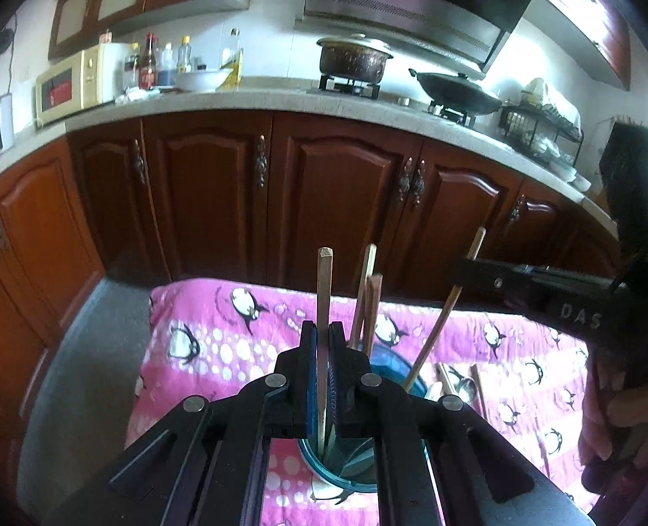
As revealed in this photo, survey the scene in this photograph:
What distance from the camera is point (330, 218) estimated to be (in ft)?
2.54

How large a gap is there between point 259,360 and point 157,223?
71.7cm

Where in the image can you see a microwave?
[71, 85]

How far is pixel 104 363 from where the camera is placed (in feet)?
2.21

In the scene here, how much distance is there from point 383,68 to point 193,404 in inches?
36.69

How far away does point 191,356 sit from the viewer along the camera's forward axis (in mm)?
289

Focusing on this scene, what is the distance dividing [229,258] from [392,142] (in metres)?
0.64

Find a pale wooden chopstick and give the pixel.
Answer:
(324, 287)

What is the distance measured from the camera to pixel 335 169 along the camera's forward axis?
67.7 cm

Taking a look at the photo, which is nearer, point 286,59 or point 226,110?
point 226,110

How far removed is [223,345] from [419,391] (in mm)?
238

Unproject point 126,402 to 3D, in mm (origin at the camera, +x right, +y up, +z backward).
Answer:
(-662, -464, -600)

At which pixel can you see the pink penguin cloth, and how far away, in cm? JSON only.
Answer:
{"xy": [220, 351], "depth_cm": 30.1}

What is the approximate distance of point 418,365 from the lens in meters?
0.19

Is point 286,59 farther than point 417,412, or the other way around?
point 286,59

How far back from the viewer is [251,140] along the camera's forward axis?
618 mm

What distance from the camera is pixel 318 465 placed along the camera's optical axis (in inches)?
5.65

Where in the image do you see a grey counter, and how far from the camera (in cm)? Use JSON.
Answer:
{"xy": [254, 98], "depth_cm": 53.3}

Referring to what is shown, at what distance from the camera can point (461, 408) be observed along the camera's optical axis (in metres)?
0.06

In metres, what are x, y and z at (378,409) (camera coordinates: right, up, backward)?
(0.016, -0.042, -0.066)

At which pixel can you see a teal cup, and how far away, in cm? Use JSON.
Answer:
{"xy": [345, 479], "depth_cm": 13.9}

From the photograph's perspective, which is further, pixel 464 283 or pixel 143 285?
pixel 143 285
